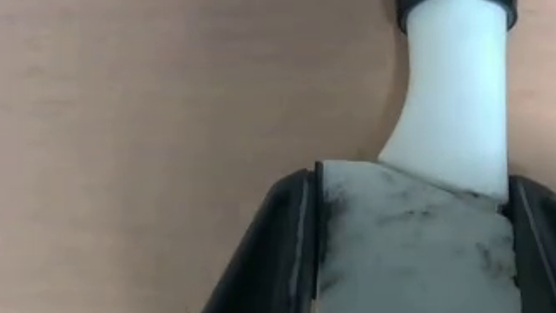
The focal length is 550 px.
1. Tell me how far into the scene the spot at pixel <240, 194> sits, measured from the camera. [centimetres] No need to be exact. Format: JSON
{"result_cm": 15}
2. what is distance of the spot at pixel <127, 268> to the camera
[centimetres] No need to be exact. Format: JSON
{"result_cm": 16}
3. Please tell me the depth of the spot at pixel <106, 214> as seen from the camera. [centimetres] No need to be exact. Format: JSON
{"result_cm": 16}
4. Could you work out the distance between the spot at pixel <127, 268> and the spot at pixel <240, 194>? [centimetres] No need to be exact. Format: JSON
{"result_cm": 4}
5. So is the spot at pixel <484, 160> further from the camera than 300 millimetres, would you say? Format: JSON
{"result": false}
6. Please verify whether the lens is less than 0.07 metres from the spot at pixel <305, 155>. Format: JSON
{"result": false}
